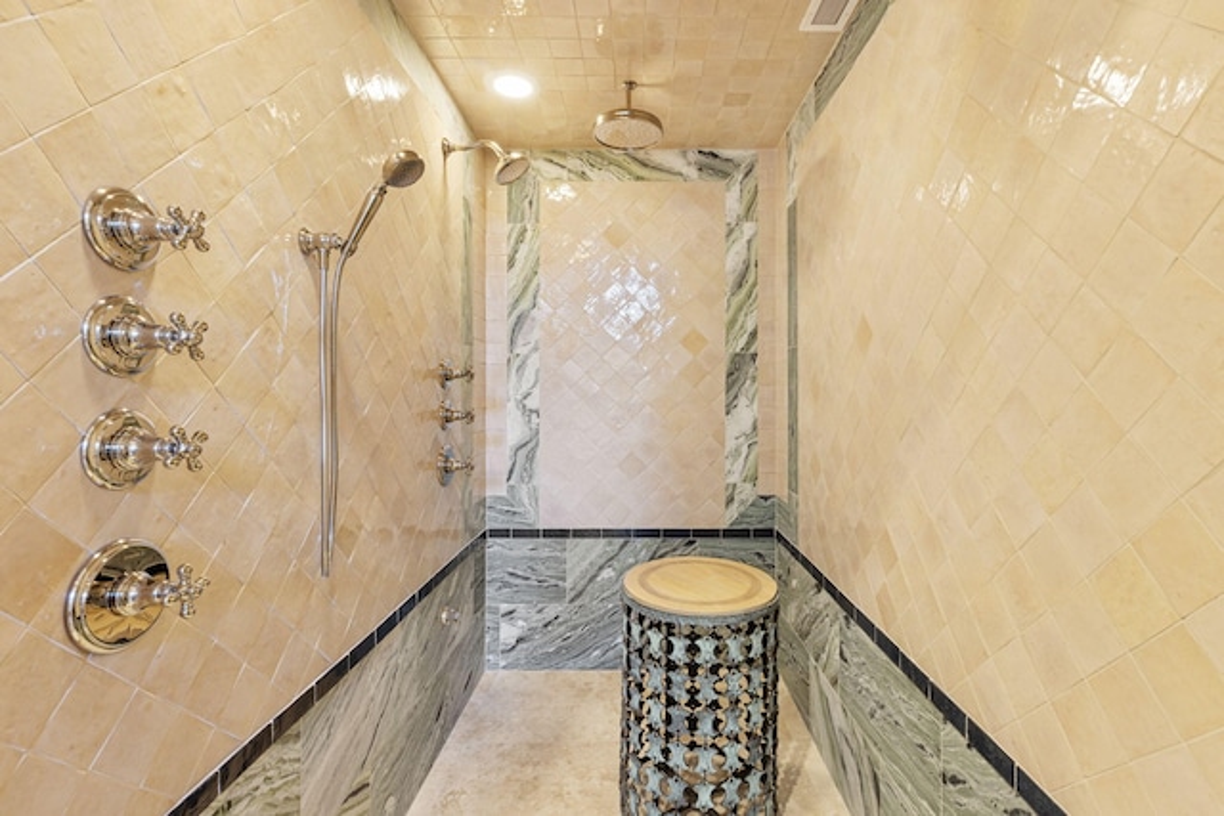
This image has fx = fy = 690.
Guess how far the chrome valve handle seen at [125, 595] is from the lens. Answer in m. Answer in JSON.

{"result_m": 0.868}

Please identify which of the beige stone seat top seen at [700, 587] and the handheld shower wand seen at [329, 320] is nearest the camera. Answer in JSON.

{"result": "handheld shower wand"}

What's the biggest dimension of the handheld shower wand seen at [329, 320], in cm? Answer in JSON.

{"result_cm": 76.2}

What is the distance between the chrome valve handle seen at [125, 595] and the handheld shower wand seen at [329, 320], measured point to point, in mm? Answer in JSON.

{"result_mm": 541}

